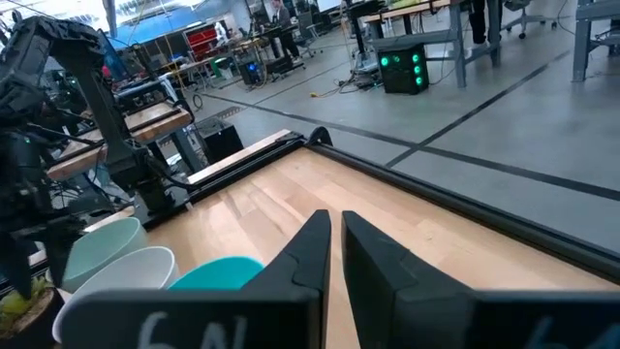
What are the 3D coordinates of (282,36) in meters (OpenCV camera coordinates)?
(-0.455, -2.363, 5.399)

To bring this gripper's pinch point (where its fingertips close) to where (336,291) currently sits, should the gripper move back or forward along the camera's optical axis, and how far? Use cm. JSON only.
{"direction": "forward", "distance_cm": 25.7}

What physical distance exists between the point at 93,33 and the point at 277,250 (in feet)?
1.763

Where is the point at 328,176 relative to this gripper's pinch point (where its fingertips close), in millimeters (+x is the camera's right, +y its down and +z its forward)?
(29, -11, 510)

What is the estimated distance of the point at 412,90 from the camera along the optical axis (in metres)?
3.444

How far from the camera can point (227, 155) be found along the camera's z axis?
2153 millimetres

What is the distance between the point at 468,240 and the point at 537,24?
5.322 meters

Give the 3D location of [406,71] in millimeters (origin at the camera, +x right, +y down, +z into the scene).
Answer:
(1056, -1102, 3379)

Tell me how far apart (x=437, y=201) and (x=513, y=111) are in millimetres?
2535

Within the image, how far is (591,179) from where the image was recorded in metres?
1.580

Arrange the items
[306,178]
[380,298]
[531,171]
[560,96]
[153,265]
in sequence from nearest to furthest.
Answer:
1. [380,298]
2. [153,265]
3. [306,178]
4. [531,171]
5. [560,96]

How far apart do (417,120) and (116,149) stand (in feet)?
8.648

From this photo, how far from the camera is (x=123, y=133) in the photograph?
0.616m

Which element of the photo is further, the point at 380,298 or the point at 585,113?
the point at 585,113

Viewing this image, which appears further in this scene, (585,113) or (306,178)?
(585,113)

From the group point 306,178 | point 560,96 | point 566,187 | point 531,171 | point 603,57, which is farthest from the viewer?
point 603,57

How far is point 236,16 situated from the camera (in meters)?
5.032

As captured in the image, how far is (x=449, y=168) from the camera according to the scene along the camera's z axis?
2.044 metres

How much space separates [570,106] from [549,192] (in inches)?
43.50

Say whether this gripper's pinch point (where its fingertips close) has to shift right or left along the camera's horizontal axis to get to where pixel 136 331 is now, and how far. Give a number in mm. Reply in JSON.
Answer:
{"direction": "left", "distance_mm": 29}

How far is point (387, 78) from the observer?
3590mm

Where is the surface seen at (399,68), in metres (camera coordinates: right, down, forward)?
(0.993, -1.145, 3.415)

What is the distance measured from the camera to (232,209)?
0.621 meters

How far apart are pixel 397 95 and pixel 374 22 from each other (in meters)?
0.858

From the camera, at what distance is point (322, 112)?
373.8cm

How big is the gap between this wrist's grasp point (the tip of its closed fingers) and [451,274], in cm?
28.3

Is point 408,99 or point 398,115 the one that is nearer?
point 398,115
